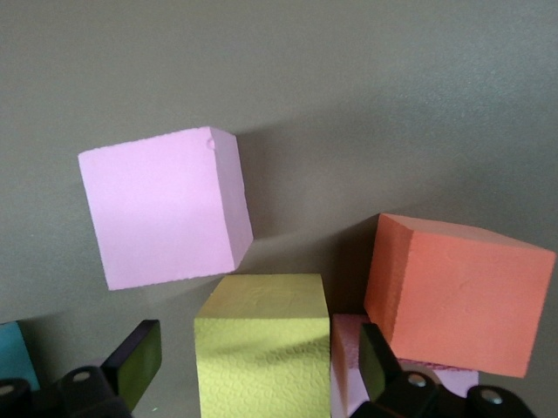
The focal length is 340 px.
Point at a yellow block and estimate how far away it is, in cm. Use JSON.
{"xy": [261, 344], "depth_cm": 15.0}
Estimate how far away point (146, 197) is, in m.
0.146
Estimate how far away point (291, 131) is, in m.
0.199
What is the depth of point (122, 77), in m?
0.198
